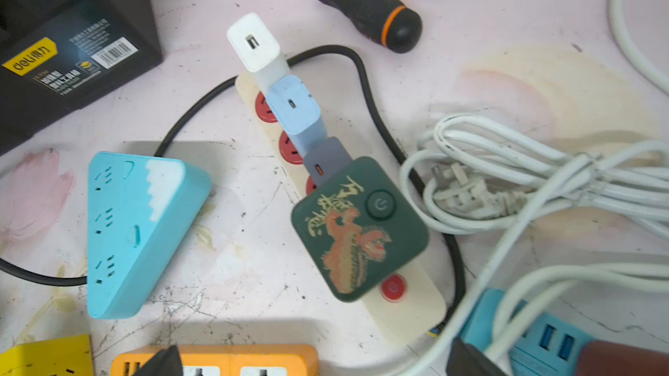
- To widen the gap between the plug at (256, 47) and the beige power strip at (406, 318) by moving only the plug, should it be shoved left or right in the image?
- left
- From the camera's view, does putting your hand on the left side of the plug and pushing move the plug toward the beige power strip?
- yes
